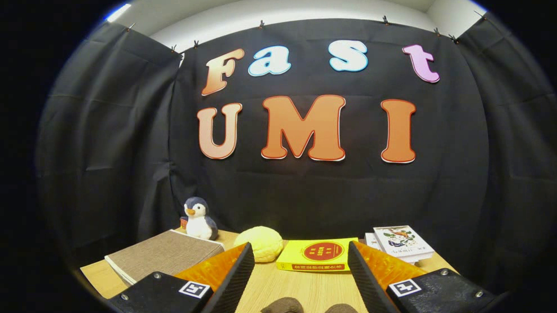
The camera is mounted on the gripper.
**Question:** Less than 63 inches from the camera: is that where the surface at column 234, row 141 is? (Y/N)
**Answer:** Y

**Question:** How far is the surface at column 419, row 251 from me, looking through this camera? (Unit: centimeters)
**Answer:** 33.1 centimeters

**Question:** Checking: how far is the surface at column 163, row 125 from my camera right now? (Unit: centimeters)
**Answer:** 103.9 centimeters

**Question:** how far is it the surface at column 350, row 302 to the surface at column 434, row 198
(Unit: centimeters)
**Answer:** 65.1 centimeters

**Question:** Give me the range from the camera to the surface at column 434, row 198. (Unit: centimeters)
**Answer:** 58.6 centimeters

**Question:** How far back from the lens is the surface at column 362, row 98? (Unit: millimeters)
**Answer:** 679 millimeters

